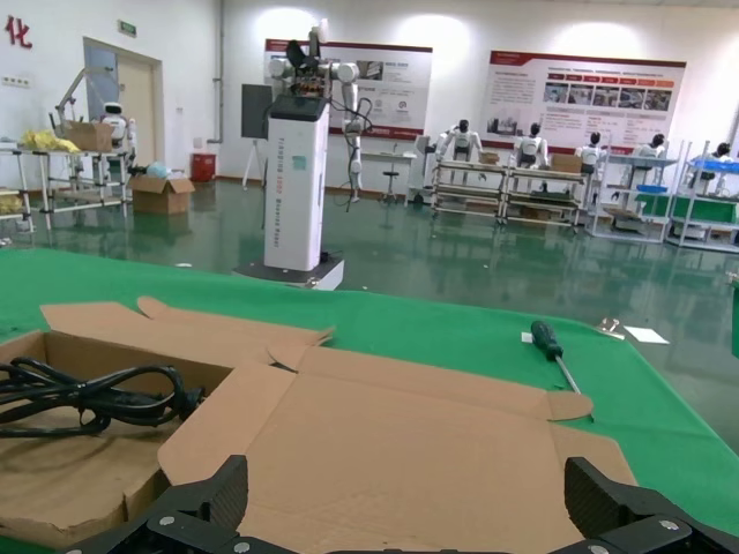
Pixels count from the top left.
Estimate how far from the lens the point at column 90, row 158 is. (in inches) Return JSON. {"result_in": 194.6}
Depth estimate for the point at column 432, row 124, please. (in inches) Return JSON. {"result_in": 261.6}
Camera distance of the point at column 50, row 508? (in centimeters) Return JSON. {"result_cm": 31.9}
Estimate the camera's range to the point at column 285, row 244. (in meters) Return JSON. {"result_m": 2.581}
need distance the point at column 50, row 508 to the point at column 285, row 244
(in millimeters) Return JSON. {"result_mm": 2306}
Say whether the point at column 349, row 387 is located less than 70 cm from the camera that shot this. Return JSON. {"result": true}
